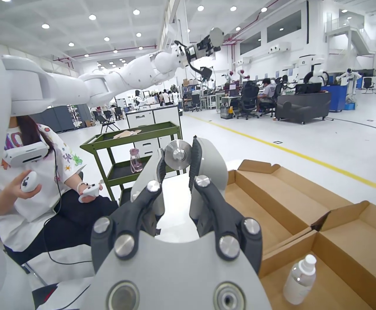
Query: Does the camera see the spot at (307, 216) from a shorter distance than the spot at (184, 196)?
a: No
b: Yes
Result: b
Query: Depth estimate for the spot at (168, 230), please.
a: 686 mm
b: 353 mm
c: 2590 mm
d: 1333 mm
Result: b
Query: Give me the depth of the spot at (74, 13).
a: 3616 mm
b: 2176 mm
Result: a
Query: Which one is closer up, the spot at (63, 158) or the spot at (304, 83)?
a: the spot at (304, 83)
b: the spot at (63, 158)
Result: b
Query: If I'm looking through this camera, how far away is the spot at (303, 80)?
a: 3010 mm
b: 4902 mm
c: 7982 mm
Result: a
Query: Taking depth into account, what's the distance between the spot at (304, 83) and the spot at (303, 80)?
a: 97 mm
b: 55 mm
Result: a
Query: From the spot at (307, 216), how far is the spot at (63, 158)?
a: 554 mm
b: 2992 mm
c: 1705 mm
d: 972 mm
Result: d
